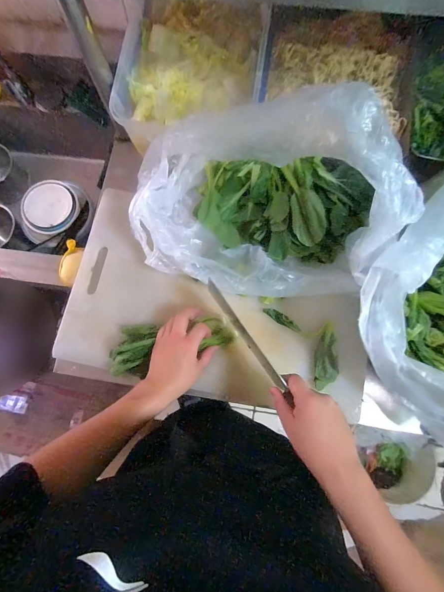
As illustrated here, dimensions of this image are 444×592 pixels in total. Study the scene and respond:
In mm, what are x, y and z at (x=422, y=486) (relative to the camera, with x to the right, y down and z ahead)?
(694, 662, 988)

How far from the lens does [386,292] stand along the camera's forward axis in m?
0.398

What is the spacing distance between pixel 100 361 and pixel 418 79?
0.803 meters

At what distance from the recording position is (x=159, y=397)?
43.2 cm

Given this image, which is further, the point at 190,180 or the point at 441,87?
the point at 441,87

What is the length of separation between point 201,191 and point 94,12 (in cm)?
54.2

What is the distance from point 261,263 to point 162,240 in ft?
0.555

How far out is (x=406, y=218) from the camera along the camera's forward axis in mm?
311

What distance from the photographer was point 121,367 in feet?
1.599

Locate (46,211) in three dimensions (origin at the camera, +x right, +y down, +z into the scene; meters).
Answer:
(-0.520, -0.250, 0.872)

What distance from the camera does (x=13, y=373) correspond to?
1.455 meters

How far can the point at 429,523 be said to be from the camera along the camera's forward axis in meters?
1.234

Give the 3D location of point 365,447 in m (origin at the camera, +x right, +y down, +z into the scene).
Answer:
(0.500, 0.528, 0.997)

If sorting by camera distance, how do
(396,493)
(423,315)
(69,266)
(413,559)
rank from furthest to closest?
1. (396,493)
2. (69,266)
3. (423,315)
4. (413,559)

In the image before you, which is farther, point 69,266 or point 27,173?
point 27,173

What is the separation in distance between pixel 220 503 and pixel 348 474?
0.813ft

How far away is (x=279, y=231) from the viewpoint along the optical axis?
19.47 inches

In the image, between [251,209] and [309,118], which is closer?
[309,118]

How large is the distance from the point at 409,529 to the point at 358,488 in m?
1.406

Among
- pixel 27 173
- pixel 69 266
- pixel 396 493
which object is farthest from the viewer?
pixel 396 493

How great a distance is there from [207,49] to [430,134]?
17.72 inches

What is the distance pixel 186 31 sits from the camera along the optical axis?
1.869 ft

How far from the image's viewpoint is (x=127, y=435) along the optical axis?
16.28 inches
